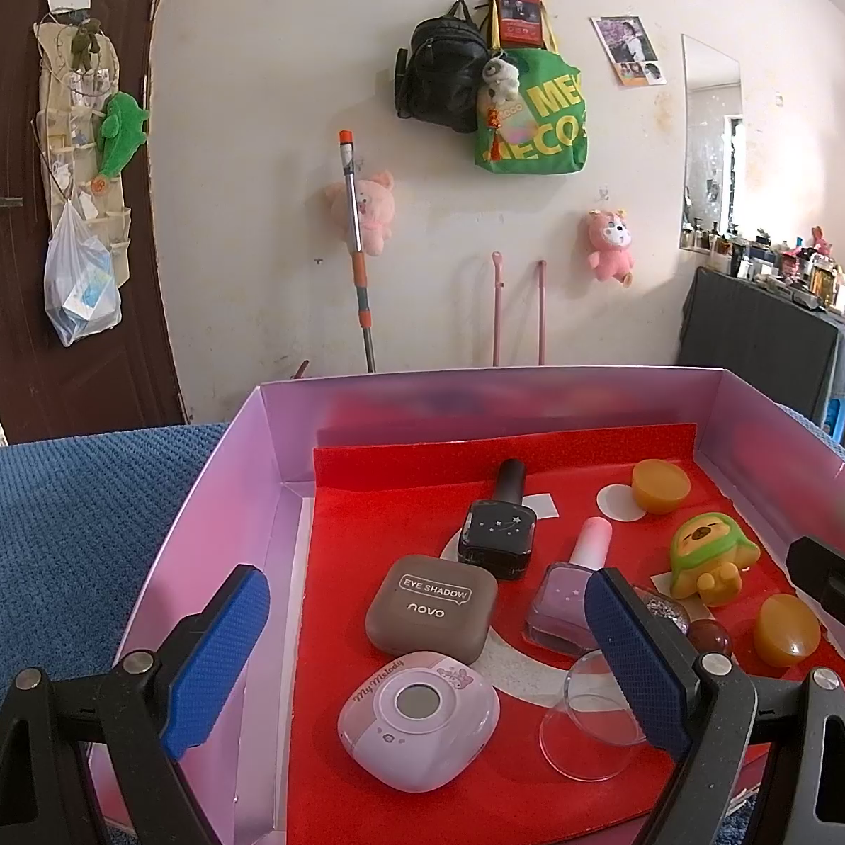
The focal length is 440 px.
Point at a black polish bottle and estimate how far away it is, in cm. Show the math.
Pixel: (499, 535)
Endpoints: (470, 506), (534, 529)
Size in pixels = √((534 − 470)² + (529 − 506)²) = 68 px
Physical size ≈ 3.3 cm
Depth = focal length × physical size / size in pixels = 440 × 3.3 / 68 = 21.4 cm
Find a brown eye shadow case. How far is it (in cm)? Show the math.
Pixel: (432, 613)
Endpoints: (373, 598), (489, 622)
Size in pixels = √((489 − 373)² + (622 − 598)²) = 118 px
Physical size ≈ 4.7 cm
Depth = focal length × physical size / size in pixels = 440 × 4.7 / 118 = 17.5 cm
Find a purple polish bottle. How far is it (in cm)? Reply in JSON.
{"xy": [559, 606], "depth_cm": 16.0}
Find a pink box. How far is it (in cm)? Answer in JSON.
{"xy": [216, 496], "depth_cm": 16.3}
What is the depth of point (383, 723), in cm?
11.5
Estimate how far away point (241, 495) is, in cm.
19.0
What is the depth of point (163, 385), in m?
1.201
